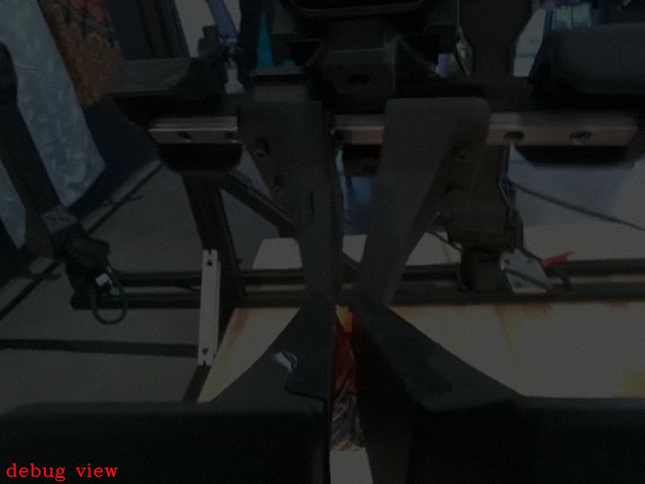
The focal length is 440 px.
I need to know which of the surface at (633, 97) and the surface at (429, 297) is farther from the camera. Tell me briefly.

The surface at (429, 297) lies farther out.

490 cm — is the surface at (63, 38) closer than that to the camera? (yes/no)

Yes.

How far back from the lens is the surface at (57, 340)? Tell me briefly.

Somewhere near 193 cm.

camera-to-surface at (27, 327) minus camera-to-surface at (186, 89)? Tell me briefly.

About 190 cm further away.

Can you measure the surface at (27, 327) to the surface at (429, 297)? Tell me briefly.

216 cm

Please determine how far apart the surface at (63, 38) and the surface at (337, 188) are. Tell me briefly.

I get 333 cm.

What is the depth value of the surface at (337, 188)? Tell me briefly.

About 14 cm.

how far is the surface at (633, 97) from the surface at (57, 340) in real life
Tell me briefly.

Approximately 227 cm.

